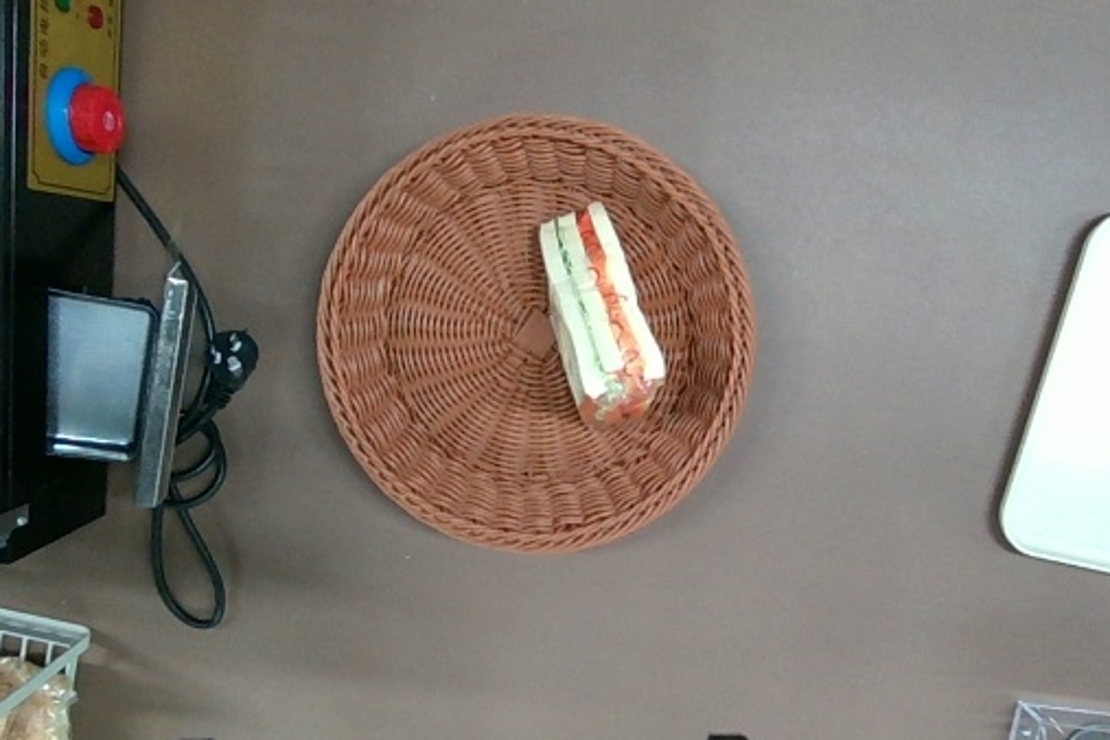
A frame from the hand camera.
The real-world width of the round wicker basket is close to 29 centimetres.
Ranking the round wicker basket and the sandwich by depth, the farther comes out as the round wicker basket.
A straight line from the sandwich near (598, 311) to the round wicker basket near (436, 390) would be 15 centimetres long.
